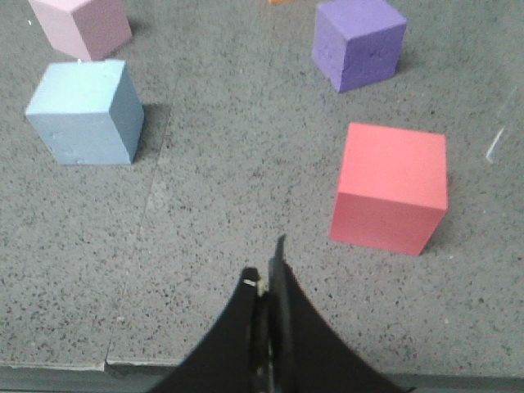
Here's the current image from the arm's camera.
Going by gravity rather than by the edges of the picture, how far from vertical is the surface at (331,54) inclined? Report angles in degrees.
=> approx. 1°
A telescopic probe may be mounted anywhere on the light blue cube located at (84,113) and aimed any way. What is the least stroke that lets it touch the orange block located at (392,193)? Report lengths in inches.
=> approx. 7 inches
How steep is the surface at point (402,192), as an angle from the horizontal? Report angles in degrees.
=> approx. 1°
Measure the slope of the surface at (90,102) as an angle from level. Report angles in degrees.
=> approx. 1°
